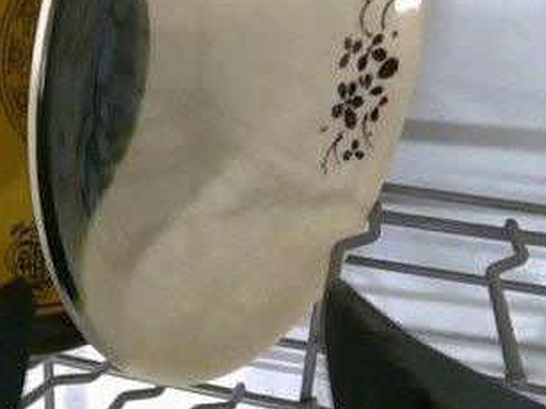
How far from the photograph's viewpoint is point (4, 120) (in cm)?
16.4

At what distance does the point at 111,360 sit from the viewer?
0.140 metres

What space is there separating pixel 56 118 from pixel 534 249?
0.679 ft

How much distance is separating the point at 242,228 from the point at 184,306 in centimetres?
3.1

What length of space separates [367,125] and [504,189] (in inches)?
2.75

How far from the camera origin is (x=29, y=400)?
1.019 feet

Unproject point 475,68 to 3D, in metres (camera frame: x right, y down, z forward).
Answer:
(0.069, -0.047, 0.249)

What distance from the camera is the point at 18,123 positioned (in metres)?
0.168

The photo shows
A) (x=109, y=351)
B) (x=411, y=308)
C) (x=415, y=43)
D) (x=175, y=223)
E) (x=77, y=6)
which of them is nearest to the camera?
(x=77, y=6)

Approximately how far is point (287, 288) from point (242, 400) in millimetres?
121

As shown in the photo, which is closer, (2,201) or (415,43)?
(2,201)

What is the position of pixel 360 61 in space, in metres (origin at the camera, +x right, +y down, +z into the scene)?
(0.025, -0.042, 0.211)

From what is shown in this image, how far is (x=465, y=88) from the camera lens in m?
0.252

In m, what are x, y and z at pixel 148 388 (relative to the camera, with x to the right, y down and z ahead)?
(-0.057, 0.084, 0.312)

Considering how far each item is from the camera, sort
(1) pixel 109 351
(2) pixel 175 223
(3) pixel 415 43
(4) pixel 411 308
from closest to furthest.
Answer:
(1) pixel 109 351
(2) pixel 175 223
(3) pixel 415 43
(4) pixel 411 308

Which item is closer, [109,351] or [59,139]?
[59,139]

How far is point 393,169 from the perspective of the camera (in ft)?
0.868

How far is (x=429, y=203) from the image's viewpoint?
26.8 cm

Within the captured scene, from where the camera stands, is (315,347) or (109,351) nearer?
(109,351)

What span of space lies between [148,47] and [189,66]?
0.047 feet

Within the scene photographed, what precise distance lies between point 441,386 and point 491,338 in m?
0.207

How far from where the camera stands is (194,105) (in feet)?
0.528

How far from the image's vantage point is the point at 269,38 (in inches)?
6.96
